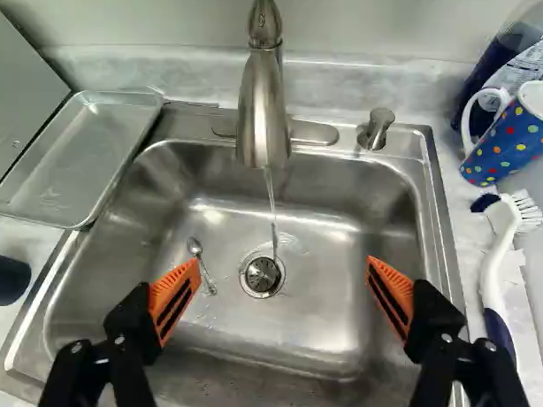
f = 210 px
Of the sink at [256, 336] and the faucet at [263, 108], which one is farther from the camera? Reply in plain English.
Probably the sink.

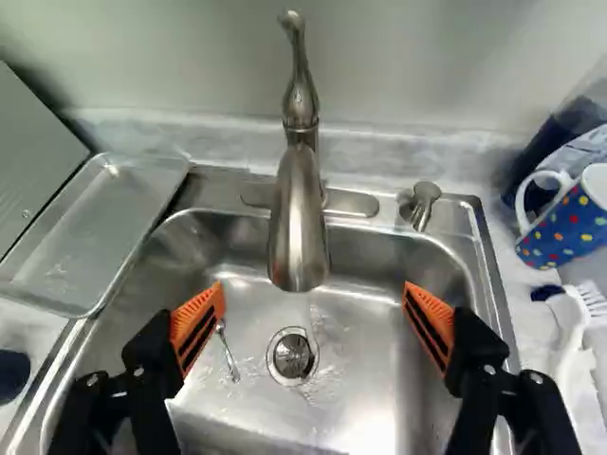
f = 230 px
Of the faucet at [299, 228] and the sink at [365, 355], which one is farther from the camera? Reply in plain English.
Probably the sink.

